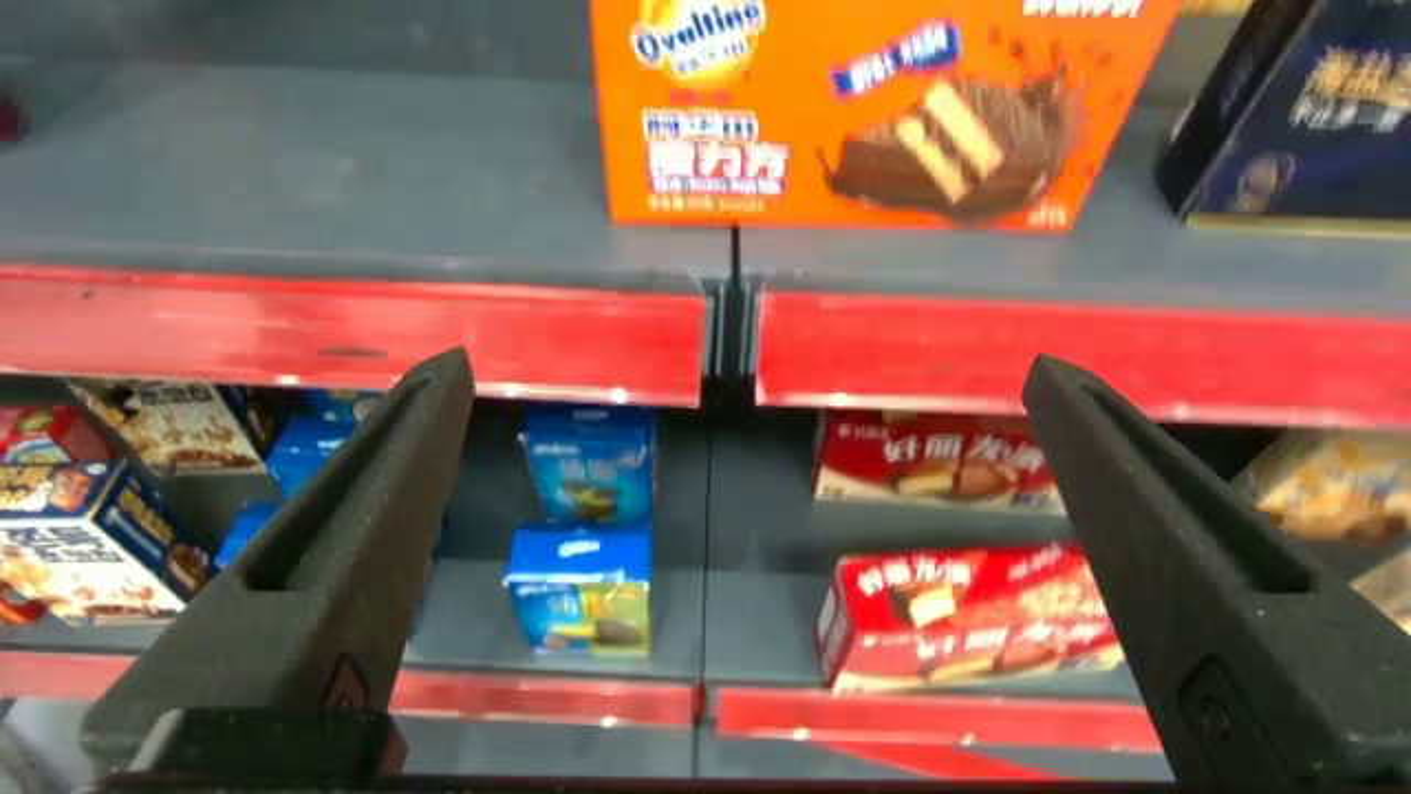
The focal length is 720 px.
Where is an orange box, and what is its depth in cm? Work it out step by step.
Pixel: (825, 111)
Edges: (600, 115), (1123, 115)
Size in the image = 1123 - 600 = 523 px
True size ≈ 17.1 cm
Distance = focal length * true size / size in the image = 720 * 17.1 / 523 = 23.5 cm
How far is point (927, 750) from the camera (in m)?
0.62
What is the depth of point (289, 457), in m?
0.54
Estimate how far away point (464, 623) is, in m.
0.55
